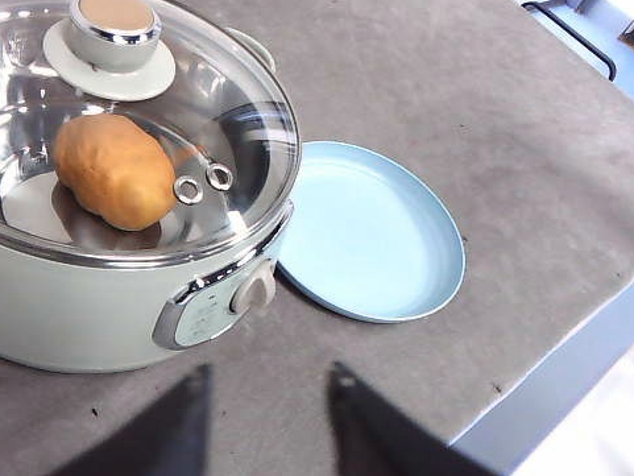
Along the tool axis, the potato sits beyond the tool tip by twenty-five centimetres.
In the photo, the plate at x=373, y=244 is found to the right of the gripper.
The lateral correction needed for the potato is to the left.
